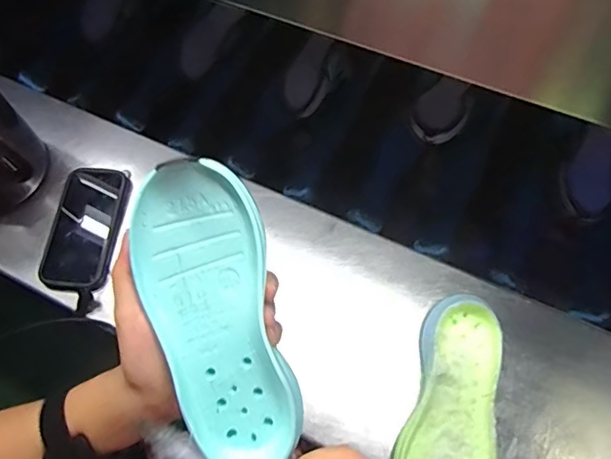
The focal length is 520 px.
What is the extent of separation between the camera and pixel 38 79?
2.696 ft

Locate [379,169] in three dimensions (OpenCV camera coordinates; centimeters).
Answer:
(10.5, -8.7, 75.0)

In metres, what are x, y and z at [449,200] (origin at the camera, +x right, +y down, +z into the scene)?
(0.195, -0.042, 0.717)

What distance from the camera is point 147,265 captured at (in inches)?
12.39

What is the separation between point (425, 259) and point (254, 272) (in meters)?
0.34

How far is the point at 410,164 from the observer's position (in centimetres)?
74.4

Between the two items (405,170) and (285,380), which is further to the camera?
(405,170)

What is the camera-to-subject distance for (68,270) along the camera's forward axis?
0.63 metres

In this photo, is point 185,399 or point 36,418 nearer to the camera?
point 185,399

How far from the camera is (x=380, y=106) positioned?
0.74m

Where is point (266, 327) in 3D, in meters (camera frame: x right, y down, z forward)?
(-0.024, 0.059, 0.322)

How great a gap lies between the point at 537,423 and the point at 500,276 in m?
0.17

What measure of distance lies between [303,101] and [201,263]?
0.47 m

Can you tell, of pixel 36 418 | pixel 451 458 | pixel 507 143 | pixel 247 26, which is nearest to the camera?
pixel 36 418

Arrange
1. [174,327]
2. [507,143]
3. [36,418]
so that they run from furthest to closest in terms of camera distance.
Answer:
[507,143]
[36,418]
[174,327]

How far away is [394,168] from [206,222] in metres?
0.48

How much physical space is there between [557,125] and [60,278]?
650 mm

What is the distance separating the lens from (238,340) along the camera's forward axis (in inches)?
12.70

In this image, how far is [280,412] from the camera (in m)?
0.33

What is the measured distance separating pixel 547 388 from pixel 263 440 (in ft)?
1.21

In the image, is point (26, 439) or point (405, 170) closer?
point (26, 439)

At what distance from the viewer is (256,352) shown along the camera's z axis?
324mm

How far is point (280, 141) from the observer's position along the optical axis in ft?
2.50
